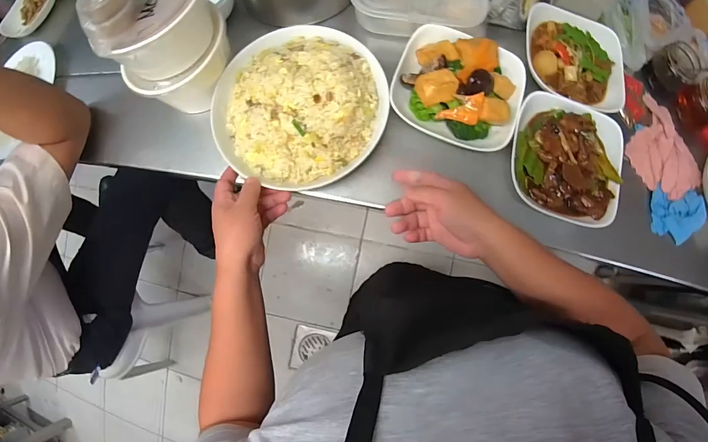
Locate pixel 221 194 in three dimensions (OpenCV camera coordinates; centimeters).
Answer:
(-14.1, -2.9, 40.8)

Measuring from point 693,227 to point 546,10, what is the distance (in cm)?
36.8

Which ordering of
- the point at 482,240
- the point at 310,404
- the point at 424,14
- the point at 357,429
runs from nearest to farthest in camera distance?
1. the point at 357,429
2. the point at 310,404
3. the point at 482,240
4. the point at 424,14

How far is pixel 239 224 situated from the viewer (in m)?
0.381

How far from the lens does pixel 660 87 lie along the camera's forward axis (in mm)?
445

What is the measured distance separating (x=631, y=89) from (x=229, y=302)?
0.617m

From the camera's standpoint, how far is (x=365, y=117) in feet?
1.411

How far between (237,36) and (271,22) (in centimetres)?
5.3

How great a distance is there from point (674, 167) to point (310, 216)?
1059mm

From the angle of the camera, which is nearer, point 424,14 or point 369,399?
point 369,399

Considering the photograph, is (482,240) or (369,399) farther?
(482,240)

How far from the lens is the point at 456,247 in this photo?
0.408 meters

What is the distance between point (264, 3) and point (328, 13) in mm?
87

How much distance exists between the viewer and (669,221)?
43.0 cm

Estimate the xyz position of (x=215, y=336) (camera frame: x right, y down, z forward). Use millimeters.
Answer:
(-138, 114, 367)

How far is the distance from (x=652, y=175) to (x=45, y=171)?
32.09 inches

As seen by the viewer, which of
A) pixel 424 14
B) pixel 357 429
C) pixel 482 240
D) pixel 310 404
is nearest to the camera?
pixel 357 429

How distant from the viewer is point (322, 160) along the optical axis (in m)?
0.429

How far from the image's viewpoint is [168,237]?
4.404ft

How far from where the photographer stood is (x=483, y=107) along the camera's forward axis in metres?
0.408

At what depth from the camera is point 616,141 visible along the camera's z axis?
0.414 m

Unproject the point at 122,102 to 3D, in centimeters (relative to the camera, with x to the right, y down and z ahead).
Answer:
(-33.9, -18.4, 49.7)
